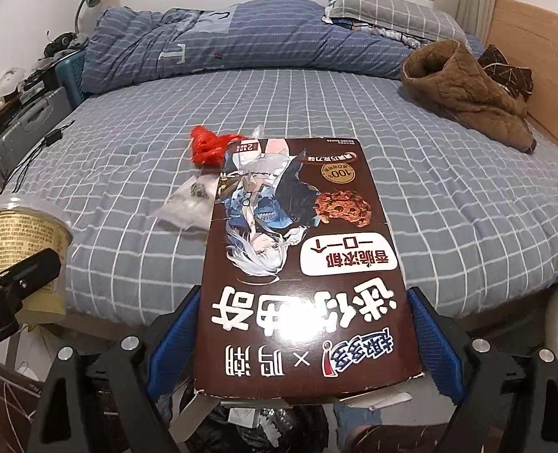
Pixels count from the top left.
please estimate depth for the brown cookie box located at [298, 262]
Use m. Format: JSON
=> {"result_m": 0.111}
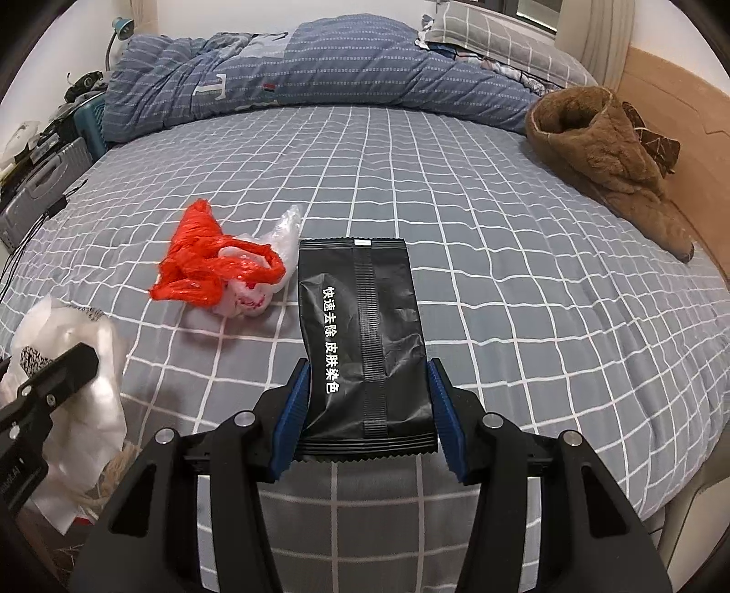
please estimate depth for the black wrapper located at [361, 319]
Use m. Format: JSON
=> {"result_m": 0.129}
